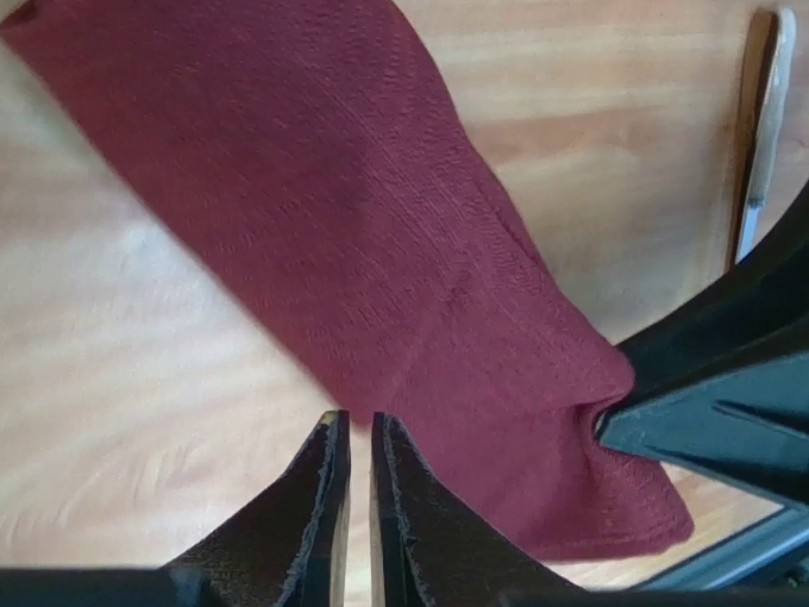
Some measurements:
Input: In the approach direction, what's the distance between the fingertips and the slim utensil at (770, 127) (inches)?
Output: approximately 7.1 inches
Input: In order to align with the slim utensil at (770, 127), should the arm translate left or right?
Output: right
